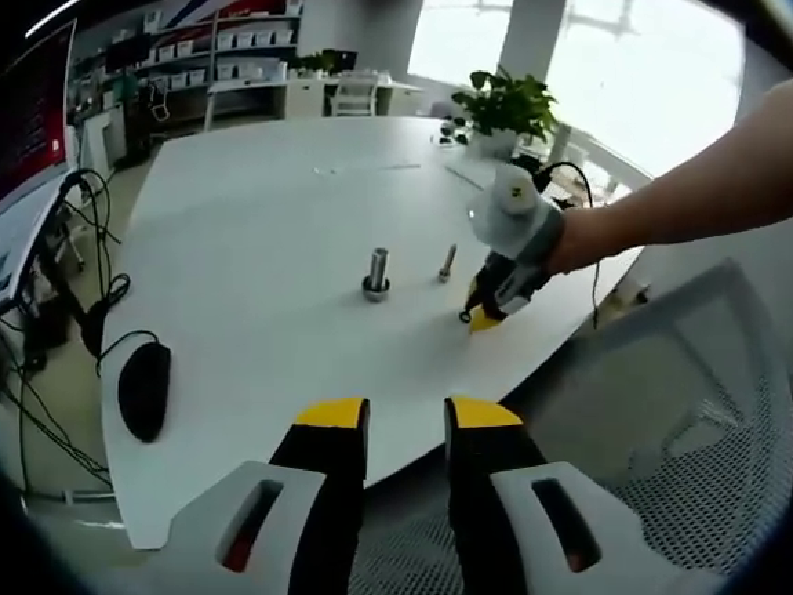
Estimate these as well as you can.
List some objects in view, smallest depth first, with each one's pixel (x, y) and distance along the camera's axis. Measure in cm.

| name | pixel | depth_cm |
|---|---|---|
| green potted plant | [499, 109] | 92.9 |
| green potted plant | [322, 62] | 281.6 |
| white chair | [356, 93] | 287.8 |
| white storage bin | [196, 77] | 338.9 |
| white storage bin | [224, 71] | 362.3 |

